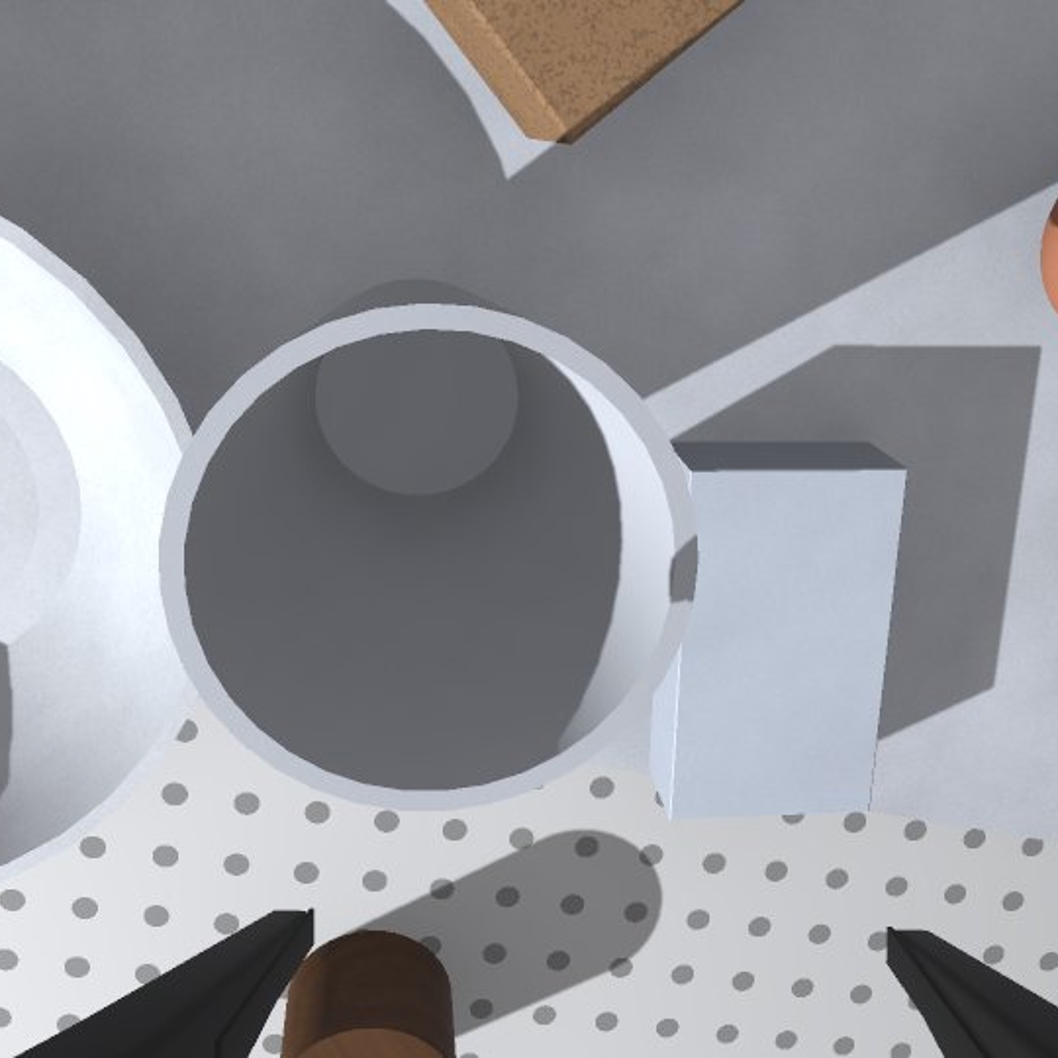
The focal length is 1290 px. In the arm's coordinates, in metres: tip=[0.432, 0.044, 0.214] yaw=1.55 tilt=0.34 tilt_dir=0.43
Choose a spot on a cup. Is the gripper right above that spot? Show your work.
Cup: at (428, 553)
Where the gripper would land: (497, 538)
Error right in the picture ≈ -0.015 m
Error up in the picture ≈ 0.009 m
Picture right, in the arm's axes = (cos(yaw), sin(yaw)) = (cos(1.55), sin(1.55)) = (0.021, 1.000)
Picture up, in the arm's axes = (-sin(yaw), cos(yaw)) = (-1.000, 0.021)
Move = error right * picture right + error up * picture up = -0.015 * (0.021, 1.000) + 0.009 * (-1.000, 0.021) = (-0.009, -0.015) m
Goal = tip + move = (0.432, 0.044) + (-0.009, -0.015) = (0.423, 0.029) m
Length of the move = sqrt((-0.009)^2 + (-0.015)^2) = 0.017 m
Lined up (within 0.02 m)? 0.017 < 0.02, so yes
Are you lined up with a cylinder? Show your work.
Cylinder: at (369, 1002)
Where the gripper would land: (497, 538)
Error right in the picture ≈ -0.030 m
Error up in the picture ≈ -0.097 m
Picture right, in the arm's axes = (cos(yaw), sin(yaw)) = (cos(1.55), sin(1.55)) = (0.021, 1.000)
Picture up, in the arm's axes = (-sin(yaw), cos(yaw)) = (-1.000, 0.021)
Move = error right * picture right + error up * picture up = -0.030 * (0.021, 1.000) + (-0.097) * (-1.000, 0.021) = (0.096, -0.032) m
Goal = tip + move = (0.432, 0.044) + (0.096, -0.032) = (0.528, 0.012) m
Length of the move = sqrt(0.096^2 + (-0.032)^2) = 0.101 m
Lined up (within 0.02 m)? 0.101 >= 0.02, so no
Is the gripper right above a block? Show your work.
Block: at (780, 631)
Where the gripper would land: (497, 538)
Error right in the picture ≈ 0.056 m
Error up in the picture ≈ -0.014 m
Picture right, in the arm's axes = (cos(yaw), sin(yaw)) = (cos(1.55), sin(1.55)) = (0.021, 1.000)
Picture up, in the arm's axes = (-sin(yaw), cos(yaw)) = (-1.000, 0.021)
Move = error right * picture right + error up * picture up = 0.056 * (0.021, 1.000) + (-0.014) * (-1.000, 0.021) = (0.015, 0.056) m
Goal = tip + move = (0.432, 0.044) + (0.015, 0.056) = (0.447, 0.100) m
Length of the move = sqrt(0.015^2 + 0.056^2) = 0.058 m
Lined up (within 0.02 m)? 0.058 >= 0.02, so no
